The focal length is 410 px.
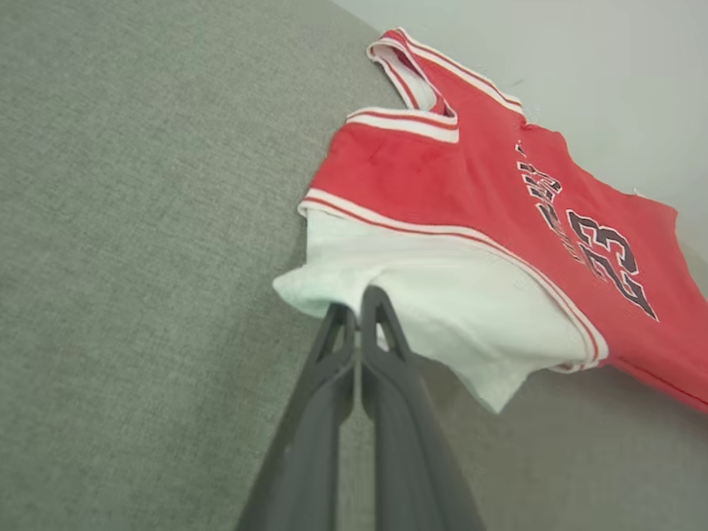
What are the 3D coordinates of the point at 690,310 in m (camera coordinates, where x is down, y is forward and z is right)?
(0.042, 0.369, 0.317)

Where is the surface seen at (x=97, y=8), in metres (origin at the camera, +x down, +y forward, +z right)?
(-0.136, 0.215, -0.136)

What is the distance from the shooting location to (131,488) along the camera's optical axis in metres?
0.130

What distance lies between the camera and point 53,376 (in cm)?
13.1

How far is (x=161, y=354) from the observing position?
0.148 meters

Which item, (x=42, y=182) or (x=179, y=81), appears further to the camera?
(x=179, y=81)

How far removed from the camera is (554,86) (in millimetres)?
588

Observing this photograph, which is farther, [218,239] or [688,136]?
[688,136]

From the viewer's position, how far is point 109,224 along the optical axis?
0.160 m

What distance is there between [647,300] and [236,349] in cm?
34.5

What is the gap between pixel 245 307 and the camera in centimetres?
16.9

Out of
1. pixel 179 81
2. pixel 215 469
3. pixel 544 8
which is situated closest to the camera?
pixel 215 469

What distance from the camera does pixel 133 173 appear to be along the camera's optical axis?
0.572 feet

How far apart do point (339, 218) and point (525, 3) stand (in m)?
0.497

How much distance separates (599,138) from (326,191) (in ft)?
1.957

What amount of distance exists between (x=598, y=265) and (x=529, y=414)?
0.174 meters

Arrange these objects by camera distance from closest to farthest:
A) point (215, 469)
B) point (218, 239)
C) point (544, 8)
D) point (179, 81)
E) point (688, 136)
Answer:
point (215, 469) → point (218, 239) → point (179, 81) → point (544, 8) → point (688, 136)

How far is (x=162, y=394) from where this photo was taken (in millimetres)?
143

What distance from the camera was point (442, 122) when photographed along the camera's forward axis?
28.7 centimetres

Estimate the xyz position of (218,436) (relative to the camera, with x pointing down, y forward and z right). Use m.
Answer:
(0.064, 0.146, -0.050)

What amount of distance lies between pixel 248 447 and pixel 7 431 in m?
0.077

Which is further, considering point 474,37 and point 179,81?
point 474,37
